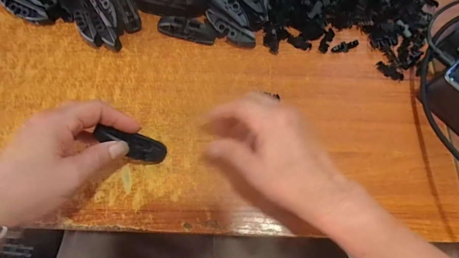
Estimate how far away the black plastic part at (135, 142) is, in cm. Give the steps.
Opposite edges: (93, 131), (165, 157)
Real span ≈ 7.6 cm
Span in the image = √((165 - 93)² + (157 - 131)²) = 77 px
Focal length ≈ 300 px
Distance = focal length × real span / span in the image = 300 × 7.6 / 77 = 29.6 cm
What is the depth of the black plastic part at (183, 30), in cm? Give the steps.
Opposite edges: (158, 21), (216, 36)
Real span ≈ 7.4 cm
Span in the image = √((216 - 158)² + (36 - 21)²) = 60 px
Distance = focal length × real span / span in the image = 300 × 7.4 / 60 = 37.0 cm
